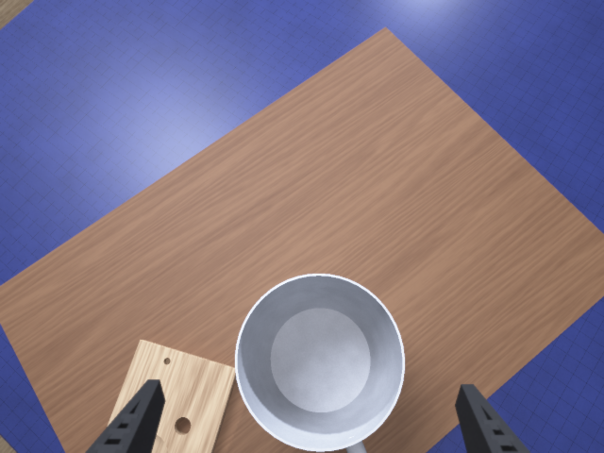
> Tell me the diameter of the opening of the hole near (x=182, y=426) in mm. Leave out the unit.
12
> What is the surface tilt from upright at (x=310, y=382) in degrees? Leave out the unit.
90
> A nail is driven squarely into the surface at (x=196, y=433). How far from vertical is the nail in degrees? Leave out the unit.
0
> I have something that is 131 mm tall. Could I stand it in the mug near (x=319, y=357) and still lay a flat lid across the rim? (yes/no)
no
